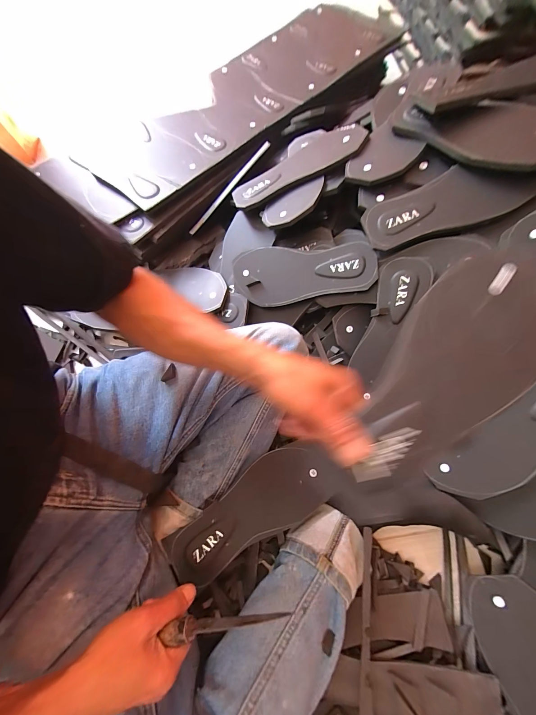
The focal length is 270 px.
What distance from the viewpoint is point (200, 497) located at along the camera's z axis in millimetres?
396

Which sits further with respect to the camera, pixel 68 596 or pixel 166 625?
pixel 68 596

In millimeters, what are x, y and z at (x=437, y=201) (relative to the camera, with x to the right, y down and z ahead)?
(247, -227, 395)

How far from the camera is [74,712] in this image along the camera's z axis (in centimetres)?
21.4

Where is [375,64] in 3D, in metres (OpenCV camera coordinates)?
(0.257, -0.697, 0.645)

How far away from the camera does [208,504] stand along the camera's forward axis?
0.392 meters

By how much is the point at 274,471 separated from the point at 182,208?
51.9 cm

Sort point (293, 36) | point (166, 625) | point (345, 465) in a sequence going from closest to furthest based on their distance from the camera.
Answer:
point (345, 465) → point (166, 625) → point (293, 36)

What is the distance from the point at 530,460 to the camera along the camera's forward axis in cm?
34.9

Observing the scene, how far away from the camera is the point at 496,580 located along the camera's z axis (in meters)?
0.365

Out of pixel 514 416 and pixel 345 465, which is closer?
pixel 345 465

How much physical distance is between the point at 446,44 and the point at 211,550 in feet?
3.776

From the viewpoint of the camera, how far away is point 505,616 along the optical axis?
0.351 metres

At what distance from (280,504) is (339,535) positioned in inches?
3.41

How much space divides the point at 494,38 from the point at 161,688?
3.804 ft

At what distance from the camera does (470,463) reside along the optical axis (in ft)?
1.246

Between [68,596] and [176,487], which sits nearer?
[68,596]

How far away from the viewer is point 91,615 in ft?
0.952

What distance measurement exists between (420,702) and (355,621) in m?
0.093

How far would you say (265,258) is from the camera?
0.488 m

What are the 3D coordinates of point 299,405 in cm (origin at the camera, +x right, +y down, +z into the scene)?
(2.7, 4.2, 23.6)

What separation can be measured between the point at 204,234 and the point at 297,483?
1.673 ft

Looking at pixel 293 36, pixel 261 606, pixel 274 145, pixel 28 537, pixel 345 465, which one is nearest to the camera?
pixel 345 465
